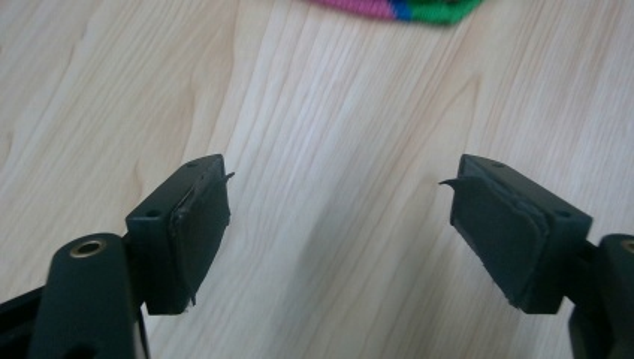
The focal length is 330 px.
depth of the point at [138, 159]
About 16.8 centimeters.
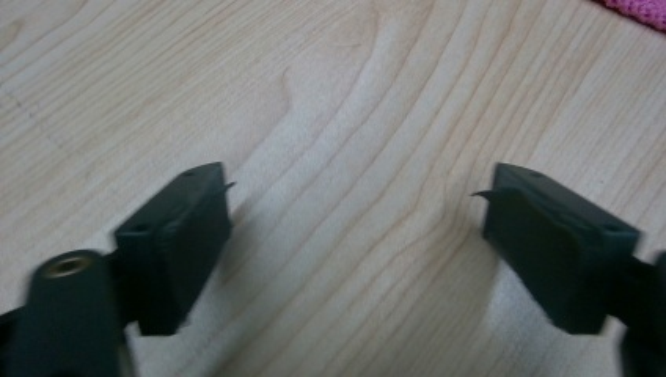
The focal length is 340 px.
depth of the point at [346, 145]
About 11.8 centimeters.
